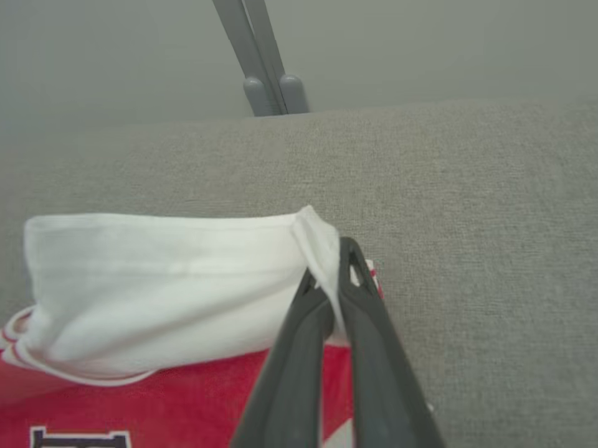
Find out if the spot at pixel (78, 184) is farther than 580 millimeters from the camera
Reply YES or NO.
NO.
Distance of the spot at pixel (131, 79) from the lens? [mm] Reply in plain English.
Estimated at 598 millimeters.
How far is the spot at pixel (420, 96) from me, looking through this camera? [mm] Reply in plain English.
The spot at pixel (420, 96) sits about 525 millimeters away.
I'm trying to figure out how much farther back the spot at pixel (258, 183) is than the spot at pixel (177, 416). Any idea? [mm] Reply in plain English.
Around 80 millimeters, I think.
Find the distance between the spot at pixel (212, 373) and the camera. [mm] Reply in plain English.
I'd say 157 millimeters.
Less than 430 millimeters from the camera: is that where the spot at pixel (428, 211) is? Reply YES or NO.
YES.
